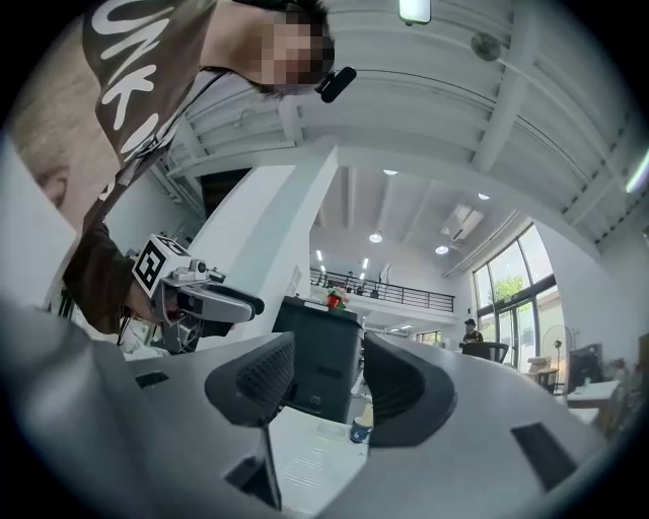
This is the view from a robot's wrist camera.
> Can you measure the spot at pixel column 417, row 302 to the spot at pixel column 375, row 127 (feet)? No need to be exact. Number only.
19
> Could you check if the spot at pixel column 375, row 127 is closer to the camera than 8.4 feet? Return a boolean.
true
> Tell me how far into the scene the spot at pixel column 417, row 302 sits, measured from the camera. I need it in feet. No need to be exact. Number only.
17
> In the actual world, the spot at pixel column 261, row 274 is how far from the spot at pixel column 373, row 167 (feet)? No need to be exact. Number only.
4
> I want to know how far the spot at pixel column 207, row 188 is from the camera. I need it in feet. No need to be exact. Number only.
7
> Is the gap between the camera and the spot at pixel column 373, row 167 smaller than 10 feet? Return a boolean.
true
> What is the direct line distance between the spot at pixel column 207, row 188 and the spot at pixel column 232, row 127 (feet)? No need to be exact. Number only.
4
